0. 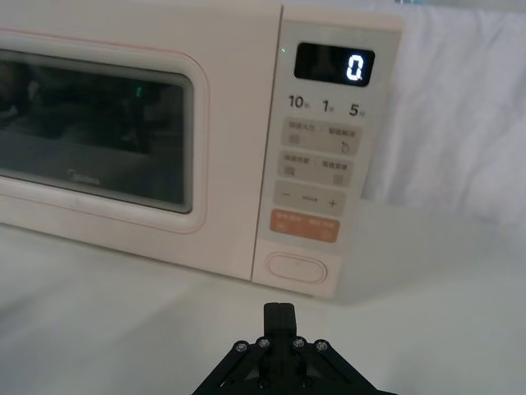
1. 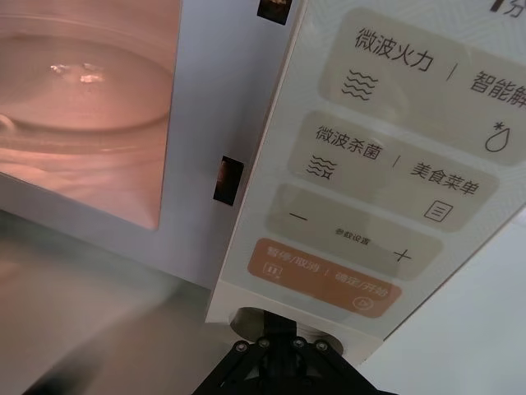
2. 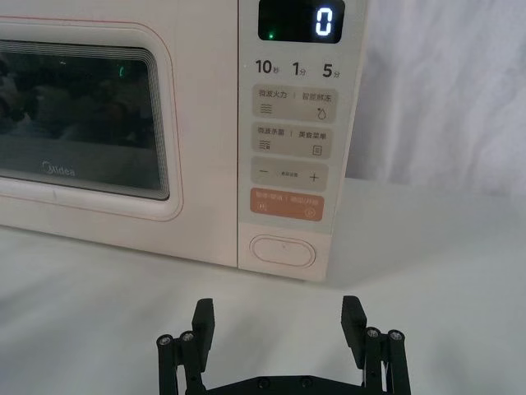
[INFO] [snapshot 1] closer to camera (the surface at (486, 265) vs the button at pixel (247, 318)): The button at pixel (247, 318)
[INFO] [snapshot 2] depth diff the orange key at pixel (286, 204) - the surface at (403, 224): -15.0 cm
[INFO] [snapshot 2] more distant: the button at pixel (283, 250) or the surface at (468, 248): The surface at (468, 248)
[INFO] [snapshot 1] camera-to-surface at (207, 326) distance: 19.2 cm
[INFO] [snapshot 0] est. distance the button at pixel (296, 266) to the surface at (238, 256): 5.5 cm
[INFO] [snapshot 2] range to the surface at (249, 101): 22.9 cm
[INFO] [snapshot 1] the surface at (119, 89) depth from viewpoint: 26.8 cm
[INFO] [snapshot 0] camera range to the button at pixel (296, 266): 29.9 cm
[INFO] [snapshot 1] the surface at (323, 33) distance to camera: 7.9 cm
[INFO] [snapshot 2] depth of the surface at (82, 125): 27.5 cm
